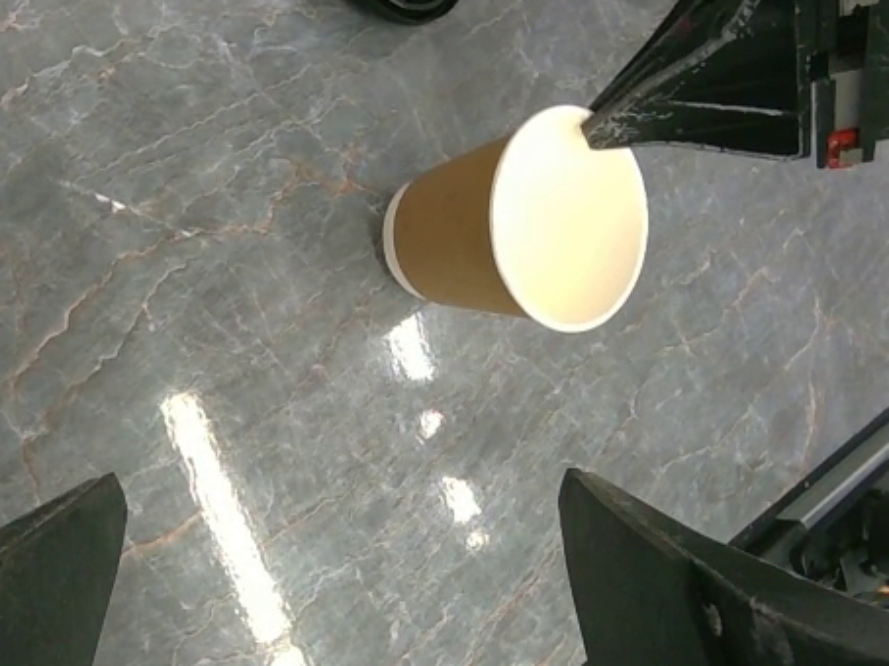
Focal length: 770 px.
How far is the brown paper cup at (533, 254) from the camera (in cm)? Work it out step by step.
Real size ≈ 8.2 cm
Edge pixels: (478, 150), (574, 332)
Size in pixels = sqrt((574 - 478)^2 + (332 - 150)^2) = 206 px
Depth = focal length * real size / size in pixels = 770 * 8.2 / 206 = 30.7 cm
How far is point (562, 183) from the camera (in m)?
0.310
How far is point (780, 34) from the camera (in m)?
0.238
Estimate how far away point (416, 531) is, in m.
0.388
